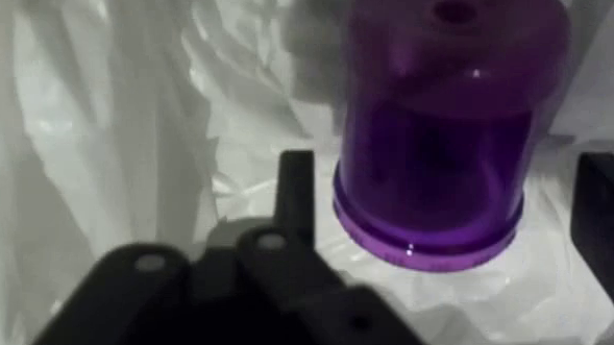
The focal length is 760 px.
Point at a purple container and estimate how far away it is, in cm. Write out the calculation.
Location: (456, 21)
Edges: (349, 92), (538, 133)
Span in the image = sqrt((538 - 349)^2 + (133 - 92)^2) = 193 px
Actual span ≈ 4.0 cm
Depth = focal length * actual span / span in the image = 760 * 4.0 / 193 = 15.8 cm
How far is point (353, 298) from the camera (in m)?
0.100
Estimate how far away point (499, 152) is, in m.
0.159
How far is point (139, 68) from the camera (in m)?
0.171
